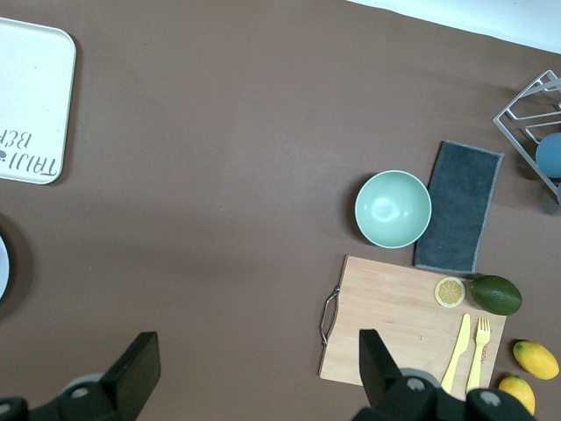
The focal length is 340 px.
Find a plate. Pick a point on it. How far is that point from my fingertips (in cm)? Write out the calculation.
Where the fingertips would meet: at (260, 335), depth: about 16.4 cm
Plate: at (38, 54), depth: about 57.5 cm
Forward = object depth - fingertip depth = 57.5 - 16.4 = 41.1 cm
Right of the fingertips: about -40.7 cm
Down from the fingertips: about -32.8 cm
Total distance = sqrt(forward^2 + right^2 + down^2) = sqrt(41.1^2 + (-40.7)^2 + (-32.8)^2) = 66.5 cm
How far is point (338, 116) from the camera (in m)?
0.612
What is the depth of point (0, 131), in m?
0.580
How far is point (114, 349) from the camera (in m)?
0.615
